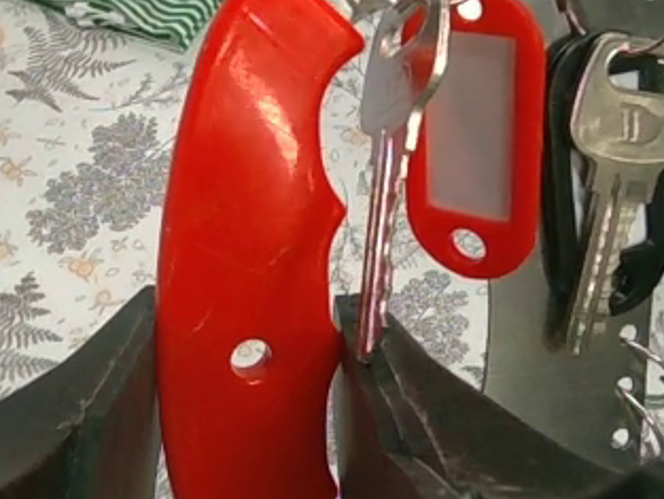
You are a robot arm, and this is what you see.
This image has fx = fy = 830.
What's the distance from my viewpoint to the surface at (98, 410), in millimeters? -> Approximately 88 mm
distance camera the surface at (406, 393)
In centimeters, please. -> Approximately 9.6 cm
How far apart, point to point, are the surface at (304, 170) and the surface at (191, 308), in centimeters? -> Approximately 2.5 cm
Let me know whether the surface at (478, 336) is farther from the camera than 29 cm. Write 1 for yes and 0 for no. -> 1
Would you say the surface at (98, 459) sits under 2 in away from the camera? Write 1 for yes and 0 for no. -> 0
